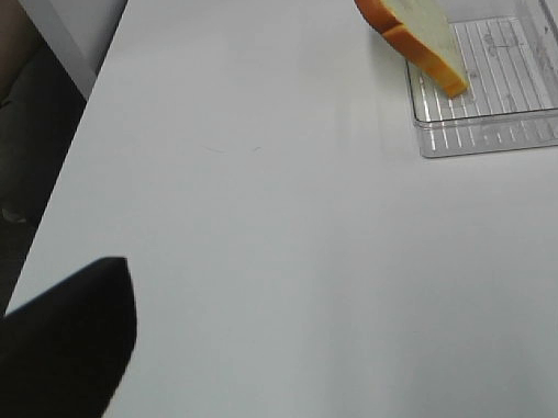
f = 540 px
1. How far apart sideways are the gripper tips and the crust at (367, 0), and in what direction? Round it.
0.02 m to the right
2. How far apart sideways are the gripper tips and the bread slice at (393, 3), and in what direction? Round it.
0.04 m to the right
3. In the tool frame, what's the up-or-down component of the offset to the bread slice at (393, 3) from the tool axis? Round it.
0.03 m up
